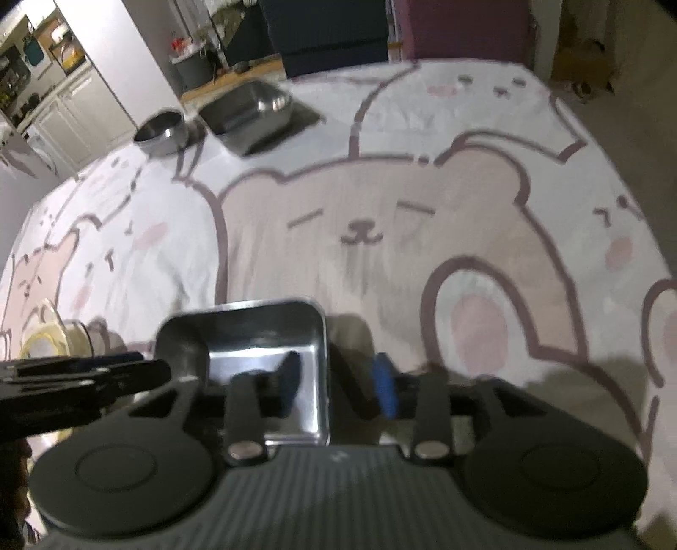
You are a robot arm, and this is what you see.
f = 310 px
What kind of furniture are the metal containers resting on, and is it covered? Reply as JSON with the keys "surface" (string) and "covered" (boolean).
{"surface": "table", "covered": true}
Let me know how far beyond pixel column 416, row 320 the larger rectangular steel tray at pixel column 250, row 110 sits along the viewing direction. Tell me briefly.
17.7cm farther.
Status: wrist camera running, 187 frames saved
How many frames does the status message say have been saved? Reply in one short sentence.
The status message says 187 frames have been saved.
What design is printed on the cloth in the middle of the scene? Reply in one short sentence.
It is printed with cartoon animals, including a large beige bear with closed eyes.
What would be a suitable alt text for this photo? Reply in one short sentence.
A black gripper hovers over a table with metal containers on a cartoon-print cloth.
I need the actual distance from pixel column 465, row 405 to the larger rectangular steel tray at pixel column 250, row 110, not the on-screen one. Tell me briefly.
Straight line: 46.8cm.
